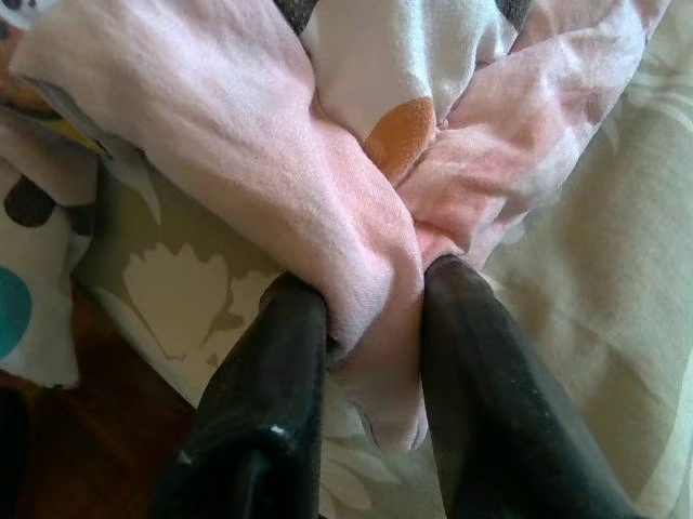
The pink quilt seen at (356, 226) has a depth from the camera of 8.2 centimeters.
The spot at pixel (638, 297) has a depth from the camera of 12.1 centimeters.
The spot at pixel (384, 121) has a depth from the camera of 9.0 centimeters.
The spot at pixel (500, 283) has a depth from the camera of 11.1 centimeters.
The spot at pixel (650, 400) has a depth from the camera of 11.6 centimeters.
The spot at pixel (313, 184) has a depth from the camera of 7.8 centimeters.
